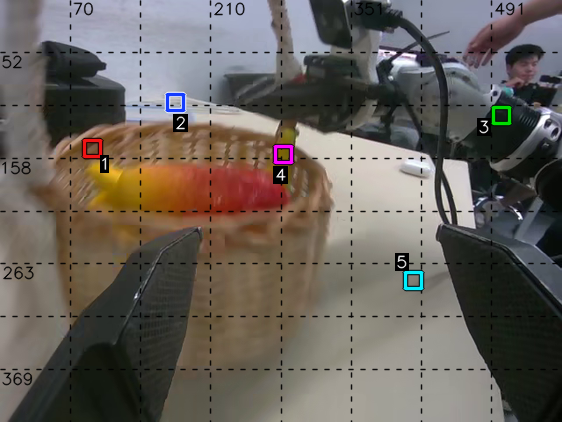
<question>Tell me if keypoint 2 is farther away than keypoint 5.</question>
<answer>yes</answer>
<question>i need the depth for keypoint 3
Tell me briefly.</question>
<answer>Keypoint 3 is at a depth of 30.1 cm.</answer>
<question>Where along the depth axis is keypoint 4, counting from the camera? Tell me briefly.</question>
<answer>The image puts keypoint 4 at a depth of 26.8 cm.</answer>
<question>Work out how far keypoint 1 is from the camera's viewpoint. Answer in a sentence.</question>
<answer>From where the picture was taken, keypoint 1 is about 25.3 cm away.</answer>
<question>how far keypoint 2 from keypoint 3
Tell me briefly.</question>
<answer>The straight-line distance between keypoint 2 and keypoint 3 is 78.6 cm.</answer>
